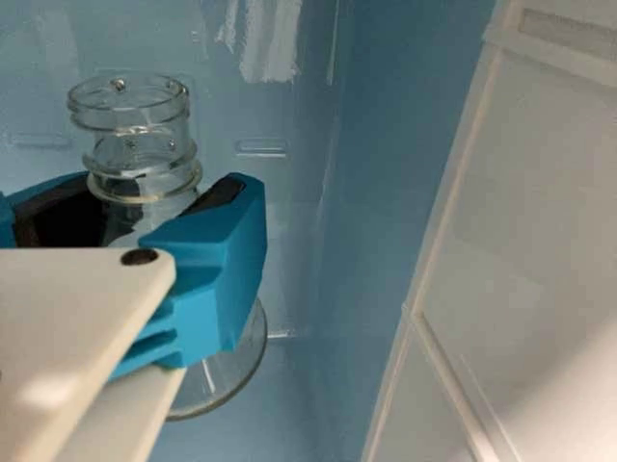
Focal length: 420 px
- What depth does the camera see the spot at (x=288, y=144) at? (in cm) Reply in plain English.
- In this image, the depth of the spot at (x=288, y=144) is roughly 22.7 cm.
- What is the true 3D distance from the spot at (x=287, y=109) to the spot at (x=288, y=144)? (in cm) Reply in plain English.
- The real-world distance between the spot at (x=287, y=109) and the spot at (x=288, y=144) is approximately 1.9 cm.
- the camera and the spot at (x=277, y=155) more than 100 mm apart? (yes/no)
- Yes.
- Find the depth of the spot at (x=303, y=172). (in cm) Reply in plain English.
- The spot at (x=303, y=172) sits 23.7 cm from the camera.
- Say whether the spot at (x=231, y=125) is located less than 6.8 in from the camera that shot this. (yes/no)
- No.
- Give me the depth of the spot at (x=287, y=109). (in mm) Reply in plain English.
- Relative to the camera, the spot at (x=287, y=109) sits at a depth of 217 mm.
